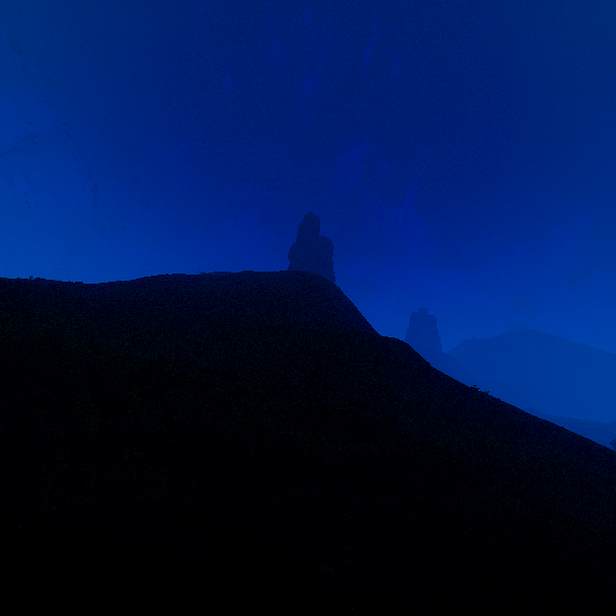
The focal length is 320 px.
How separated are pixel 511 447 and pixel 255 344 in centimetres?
1923

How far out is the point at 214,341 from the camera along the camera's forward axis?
81.0 ft

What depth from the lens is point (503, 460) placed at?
1875cm

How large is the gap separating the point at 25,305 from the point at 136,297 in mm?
12024

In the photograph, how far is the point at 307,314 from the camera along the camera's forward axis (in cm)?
3753

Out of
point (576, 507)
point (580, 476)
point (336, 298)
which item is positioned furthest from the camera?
point (336, 298)

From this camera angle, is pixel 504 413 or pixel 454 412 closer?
pixel 454 412

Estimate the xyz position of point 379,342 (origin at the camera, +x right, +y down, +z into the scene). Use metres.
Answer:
(6.28, 3.09, 28.50)

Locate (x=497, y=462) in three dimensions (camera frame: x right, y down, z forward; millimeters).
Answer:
(10923, 8894, 18670)

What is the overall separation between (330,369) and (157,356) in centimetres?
1111

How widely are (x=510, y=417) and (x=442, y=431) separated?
8.27m

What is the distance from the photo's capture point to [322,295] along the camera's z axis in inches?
1707

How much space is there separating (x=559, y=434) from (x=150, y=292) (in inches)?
1573

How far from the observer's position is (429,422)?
2413cm

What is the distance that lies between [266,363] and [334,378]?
4.61 m

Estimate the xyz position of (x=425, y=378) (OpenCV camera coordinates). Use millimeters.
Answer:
(10079, 6080, 27950)

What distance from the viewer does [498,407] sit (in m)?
28.2

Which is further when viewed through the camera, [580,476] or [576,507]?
[580,476]

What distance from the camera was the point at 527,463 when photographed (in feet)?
62.0

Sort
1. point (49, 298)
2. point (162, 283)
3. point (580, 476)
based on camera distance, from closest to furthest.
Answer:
point (580, 476) → point (49, 298) → point (162, 283)

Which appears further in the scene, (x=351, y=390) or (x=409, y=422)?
(x=409, y=422)

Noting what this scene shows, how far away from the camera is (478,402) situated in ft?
89.0

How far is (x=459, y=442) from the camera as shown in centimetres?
1940
